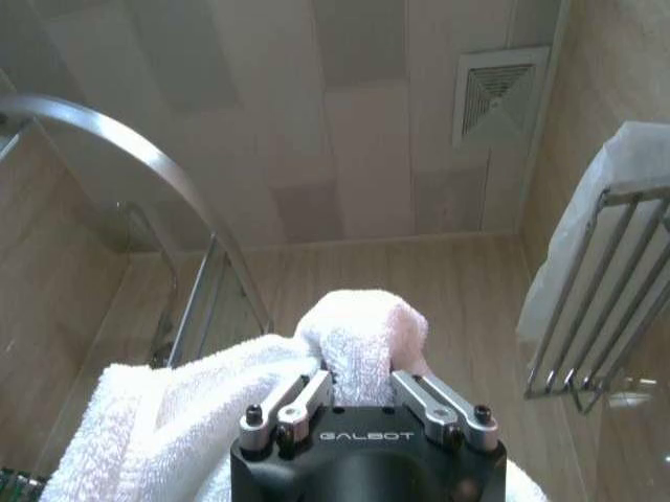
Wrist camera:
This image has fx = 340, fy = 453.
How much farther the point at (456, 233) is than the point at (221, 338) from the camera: 0.3 meters.
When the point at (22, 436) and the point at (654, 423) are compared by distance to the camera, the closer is the point at (654, 423).
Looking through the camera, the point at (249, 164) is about 1.4 meters away.
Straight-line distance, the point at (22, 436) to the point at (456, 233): 1.9 meters.
